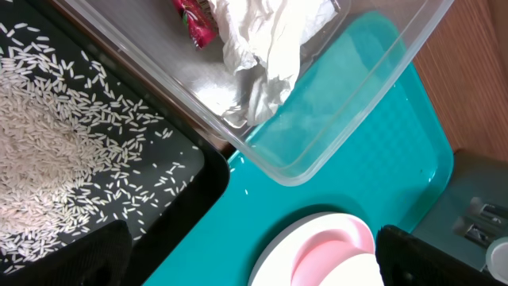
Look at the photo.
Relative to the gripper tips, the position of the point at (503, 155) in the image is higher.
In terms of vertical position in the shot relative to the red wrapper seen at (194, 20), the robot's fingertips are further down.
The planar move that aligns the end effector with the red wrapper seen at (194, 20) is 39 millimetres to the left and 70 millimetres up.
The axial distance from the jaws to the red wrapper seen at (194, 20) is 119 millimetres.
